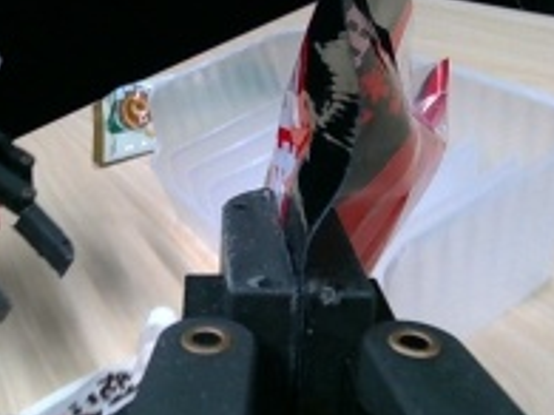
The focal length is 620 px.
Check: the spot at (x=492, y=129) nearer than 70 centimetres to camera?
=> yes
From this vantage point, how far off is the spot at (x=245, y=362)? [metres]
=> 0.066
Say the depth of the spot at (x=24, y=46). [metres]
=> 1.090
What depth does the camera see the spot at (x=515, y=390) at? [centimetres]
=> 28.5
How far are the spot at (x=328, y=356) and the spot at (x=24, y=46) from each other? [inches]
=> 45.7
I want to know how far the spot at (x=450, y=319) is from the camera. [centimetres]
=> 28.5
